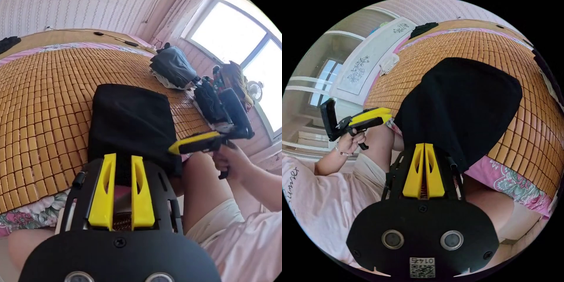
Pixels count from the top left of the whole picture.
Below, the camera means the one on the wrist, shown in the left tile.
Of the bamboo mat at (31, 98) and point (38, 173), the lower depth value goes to point (38, 173).
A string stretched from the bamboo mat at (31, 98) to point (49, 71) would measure 9.2 inches.
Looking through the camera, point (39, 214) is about 6.8 inches away.
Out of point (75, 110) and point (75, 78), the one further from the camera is point (75, 78).
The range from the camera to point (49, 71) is 15.9 inches.
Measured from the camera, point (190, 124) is 25.4 inches away.
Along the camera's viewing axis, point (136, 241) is 1.6 inches out.
